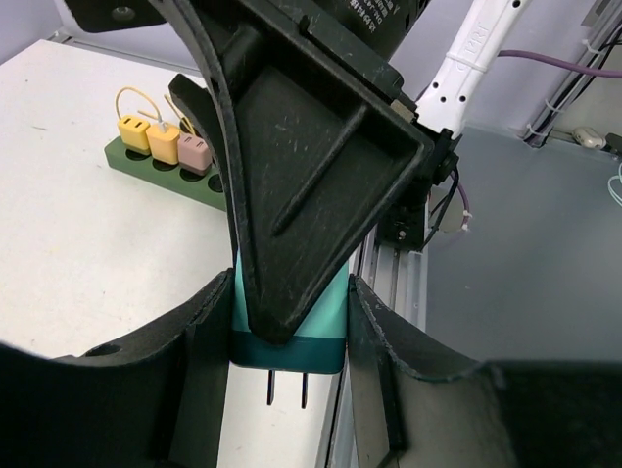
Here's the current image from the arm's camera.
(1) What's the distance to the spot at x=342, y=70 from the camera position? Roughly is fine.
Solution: 12 centimeters
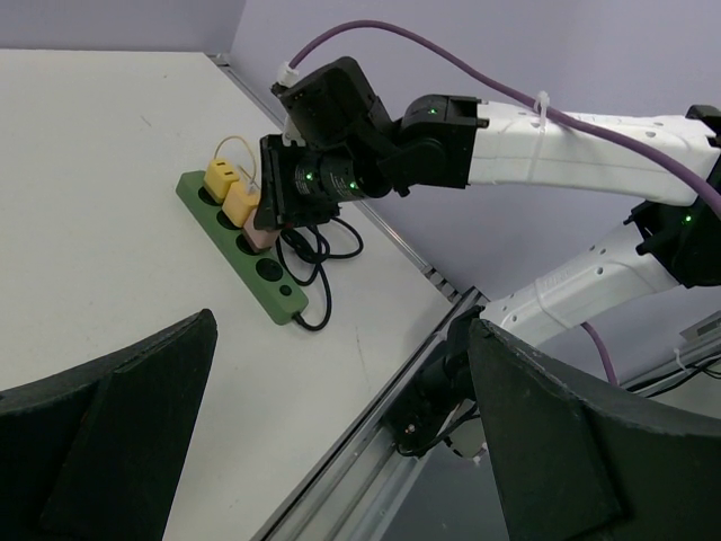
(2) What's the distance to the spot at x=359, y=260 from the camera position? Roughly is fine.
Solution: 73 centimeters
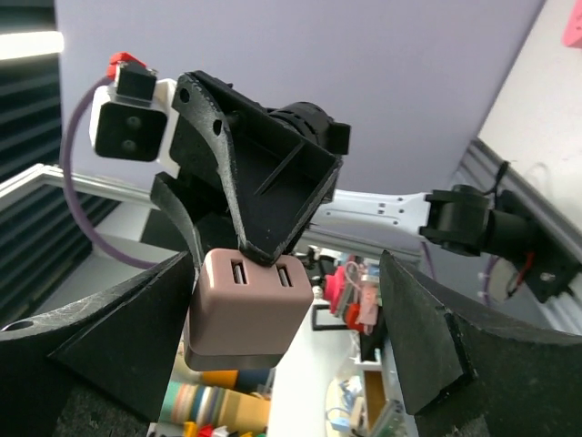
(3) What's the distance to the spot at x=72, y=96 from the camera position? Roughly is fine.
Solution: 73 centimeters
